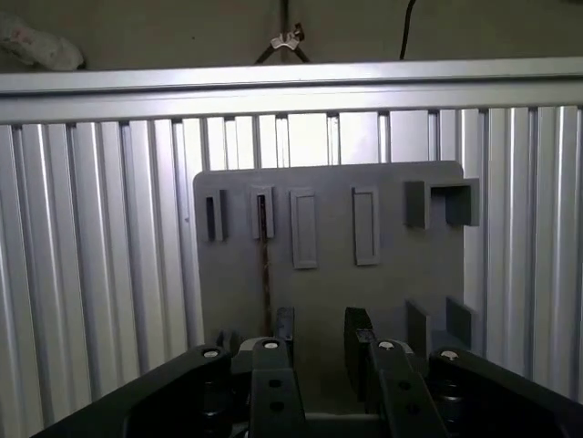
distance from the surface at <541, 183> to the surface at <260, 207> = 23 cm
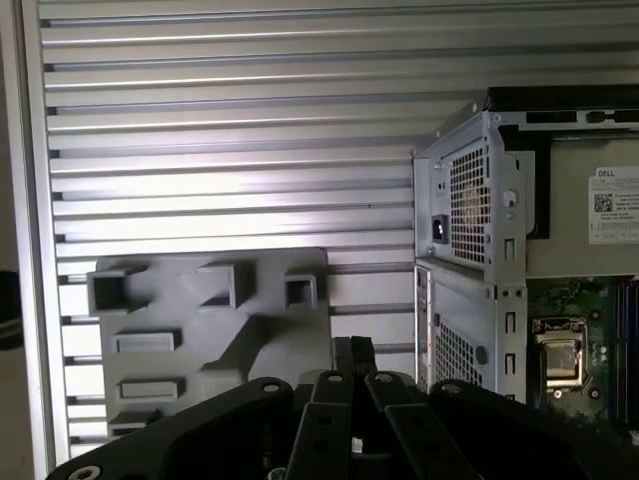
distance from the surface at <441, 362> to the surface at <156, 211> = 28 cm
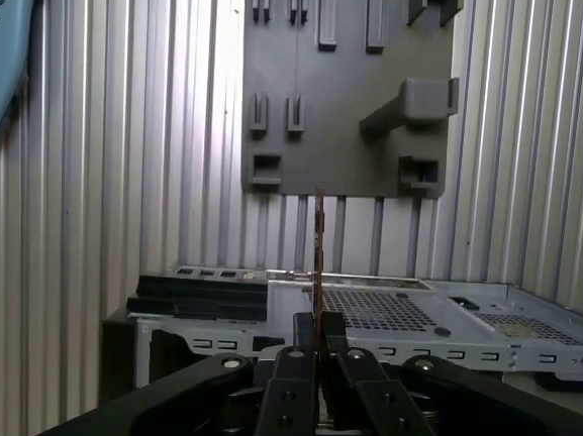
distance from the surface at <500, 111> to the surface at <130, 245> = 40 cm
